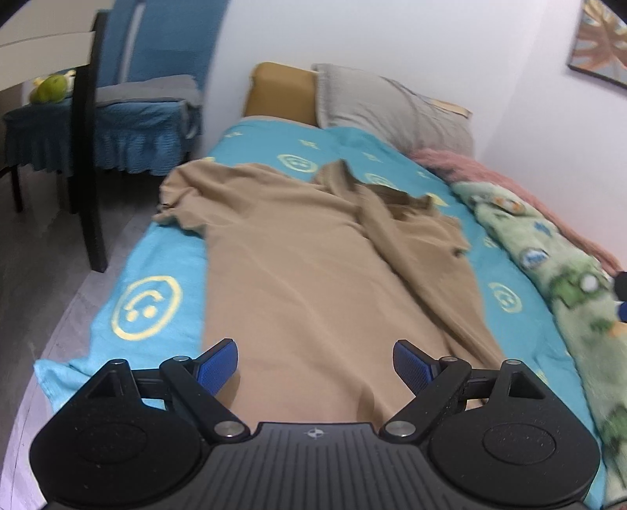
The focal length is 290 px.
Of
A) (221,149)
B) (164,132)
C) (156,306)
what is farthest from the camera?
(164,132)

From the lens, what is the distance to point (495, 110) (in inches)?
40.69

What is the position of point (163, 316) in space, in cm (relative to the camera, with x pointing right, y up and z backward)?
(-13.2, -3.7, -22.4)

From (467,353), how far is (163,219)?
1.234 ft

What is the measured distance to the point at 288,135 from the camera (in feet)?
2.293

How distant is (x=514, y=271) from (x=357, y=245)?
0.455 m

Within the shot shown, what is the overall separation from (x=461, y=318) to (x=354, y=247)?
15.4cm

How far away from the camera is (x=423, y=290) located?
315 millimetres

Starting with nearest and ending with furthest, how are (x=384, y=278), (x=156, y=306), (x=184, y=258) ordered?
(x=156, y=306) < (x=184, y=258) < (x=384, y=278)

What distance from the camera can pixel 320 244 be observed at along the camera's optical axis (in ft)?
1.111

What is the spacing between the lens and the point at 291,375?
8.14 inches

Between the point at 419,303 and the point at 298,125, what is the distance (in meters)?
0.705

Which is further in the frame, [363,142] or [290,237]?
[363,142]

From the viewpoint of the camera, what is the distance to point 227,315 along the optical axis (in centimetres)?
23.0

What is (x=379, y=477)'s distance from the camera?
45 millimetres

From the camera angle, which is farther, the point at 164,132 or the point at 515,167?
the point at 515,167

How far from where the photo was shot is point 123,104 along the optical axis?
58.4 centimetres

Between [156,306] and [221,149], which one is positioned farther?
[221,149]

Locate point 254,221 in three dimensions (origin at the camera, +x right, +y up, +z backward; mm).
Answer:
(-75, 62, -337)

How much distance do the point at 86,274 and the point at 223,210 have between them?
61.4 cm

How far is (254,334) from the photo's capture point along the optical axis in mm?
226

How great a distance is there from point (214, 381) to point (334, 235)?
0.272 m

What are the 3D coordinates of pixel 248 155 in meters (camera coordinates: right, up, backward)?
(-0.135, 0.233, -0.531)
